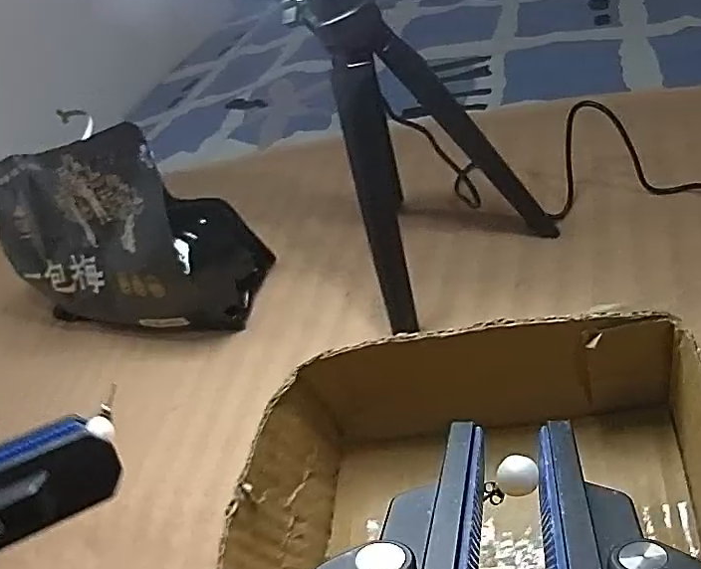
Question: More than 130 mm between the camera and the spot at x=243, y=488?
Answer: Yes

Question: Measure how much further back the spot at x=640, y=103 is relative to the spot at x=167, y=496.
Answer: Approx. 91 mm

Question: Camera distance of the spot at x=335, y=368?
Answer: Approx. 256 mm

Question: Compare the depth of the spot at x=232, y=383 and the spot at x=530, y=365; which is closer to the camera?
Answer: The spot at x=530, y=365

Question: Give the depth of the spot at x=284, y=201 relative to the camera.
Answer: Approx. 485 mm

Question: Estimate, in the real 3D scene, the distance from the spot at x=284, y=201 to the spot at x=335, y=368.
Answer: Approx. 255 mm

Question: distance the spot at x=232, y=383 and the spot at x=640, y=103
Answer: Approx. 352 mm

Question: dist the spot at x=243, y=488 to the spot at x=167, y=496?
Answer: Approx. 121 mm

